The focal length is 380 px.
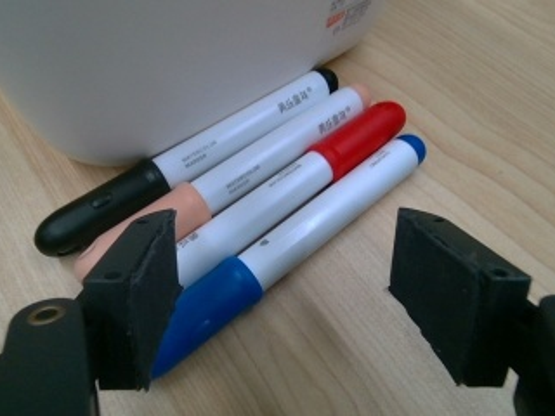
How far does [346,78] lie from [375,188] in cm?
7.0

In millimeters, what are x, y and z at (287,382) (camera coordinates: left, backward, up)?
(-3, -119, -55)

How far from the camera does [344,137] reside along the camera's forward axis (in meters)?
0.148

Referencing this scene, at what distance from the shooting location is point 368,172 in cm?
14.2

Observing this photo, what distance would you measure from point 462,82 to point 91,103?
0.561ft

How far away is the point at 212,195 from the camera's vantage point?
0.427 feet

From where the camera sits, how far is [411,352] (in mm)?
128

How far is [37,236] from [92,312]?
71mm

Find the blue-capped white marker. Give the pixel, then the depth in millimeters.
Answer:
[293, 241], 126 millimeters

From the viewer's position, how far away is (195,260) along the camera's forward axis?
118 millimetres

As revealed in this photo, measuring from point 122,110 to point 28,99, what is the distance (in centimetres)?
2.6

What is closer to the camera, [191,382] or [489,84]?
[191,382]

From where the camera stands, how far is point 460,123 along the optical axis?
0.178m

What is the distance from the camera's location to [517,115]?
184 mm

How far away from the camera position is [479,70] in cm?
19.6

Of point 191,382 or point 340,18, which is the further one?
point 340,18

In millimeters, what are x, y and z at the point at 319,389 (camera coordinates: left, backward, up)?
(-13, -119, -57)

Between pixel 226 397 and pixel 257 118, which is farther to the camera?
pixel 257 118
